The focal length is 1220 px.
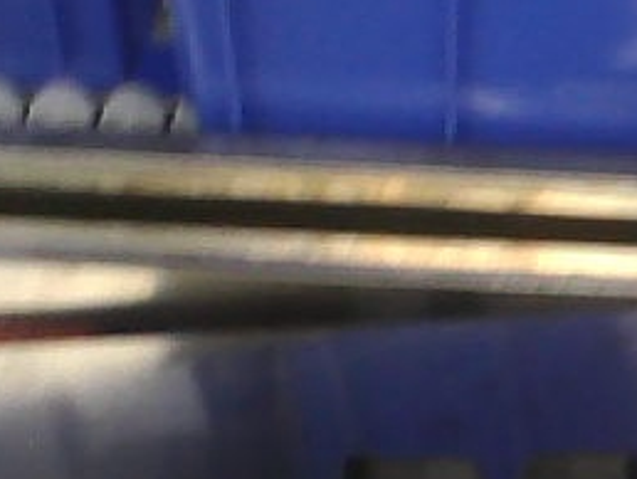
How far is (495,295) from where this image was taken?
1.938ft

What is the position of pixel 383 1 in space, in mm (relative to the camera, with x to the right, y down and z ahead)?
(30, -111, 569)

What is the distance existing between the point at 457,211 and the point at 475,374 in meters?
0.104

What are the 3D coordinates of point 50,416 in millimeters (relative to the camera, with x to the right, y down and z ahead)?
(-114, 76, 554)

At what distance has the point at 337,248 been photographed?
1.997 feet

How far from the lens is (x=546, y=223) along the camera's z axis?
23.53 inches

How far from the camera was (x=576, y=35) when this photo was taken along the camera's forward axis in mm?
563

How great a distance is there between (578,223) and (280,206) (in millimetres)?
150

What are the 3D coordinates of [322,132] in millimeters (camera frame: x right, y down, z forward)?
(2, -55, 629)

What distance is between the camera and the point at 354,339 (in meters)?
0.578

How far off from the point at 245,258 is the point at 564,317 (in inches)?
6.33

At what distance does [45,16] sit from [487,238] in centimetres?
23.8

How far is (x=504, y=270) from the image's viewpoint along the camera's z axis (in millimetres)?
591

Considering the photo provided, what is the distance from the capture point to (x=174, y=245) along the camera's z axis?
62.7 cm

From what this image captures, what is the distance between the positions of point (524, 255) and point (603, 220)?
0.043 m

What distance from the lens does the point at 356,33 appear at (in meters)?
0.583

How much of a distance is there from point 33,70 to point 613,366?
1.088 ft

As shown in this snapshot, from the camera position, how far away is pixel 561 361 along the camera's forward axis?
52.3cm
